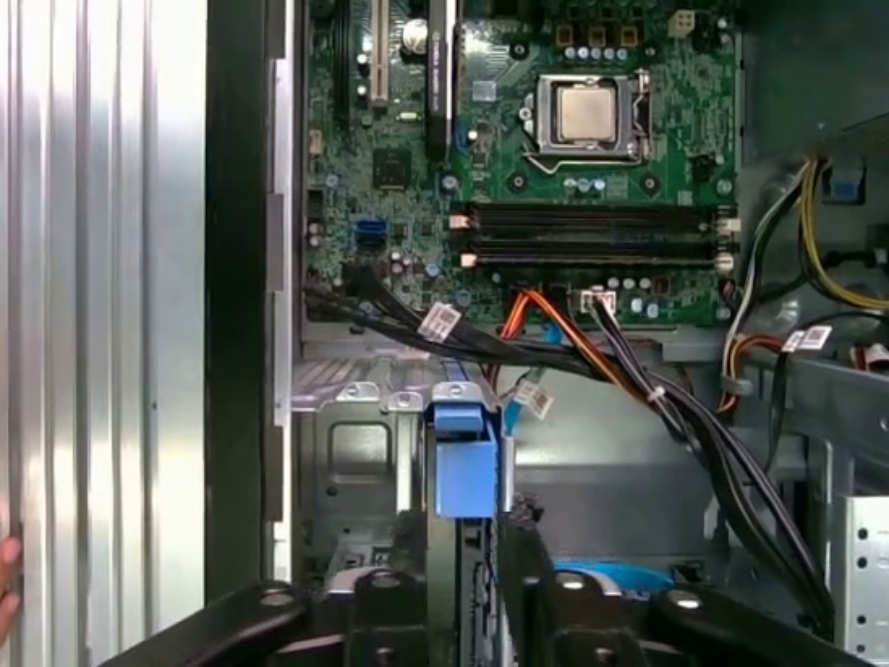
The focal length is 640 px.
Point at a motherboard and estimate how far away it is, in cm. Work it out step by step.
Location: (522, 72)
Endpoints: (306, 104), (735, 111)
Size in pixels = sqrt((735 - 306)**2 + (111 - 104)**2) = 429 px
Actual size ~ 24.4 cm
Distance = focal length * actual size / size in pixels = 640 * 24.4 / 429 = 36.4 cm
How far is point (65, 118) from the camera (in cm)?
37.5
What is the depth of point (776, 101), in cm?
34.0
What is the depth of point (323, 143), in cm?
35.8
